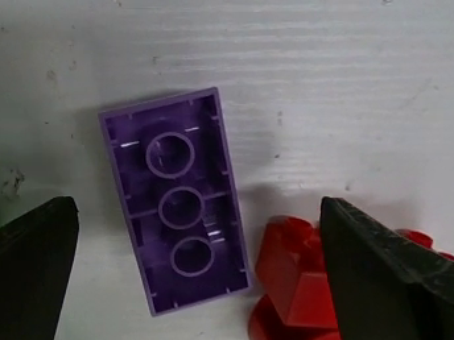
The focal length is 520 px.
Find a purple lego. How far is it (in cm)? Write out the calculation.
Location: (168, 150)
Opposite edges: (124, 214), (233, 187)
Size in pixels = √((233 - 124)² + (214 - 187)²) = 112 px
Physical size ≈ 3.1 cm
Depth = focal length · physical size / size in pixels = 520 · 3.1 / 112 = 14.4 cm
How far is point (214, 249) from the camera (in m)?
0.152
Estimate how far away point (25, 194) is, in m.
0.156
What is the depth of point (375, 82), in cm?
17.0
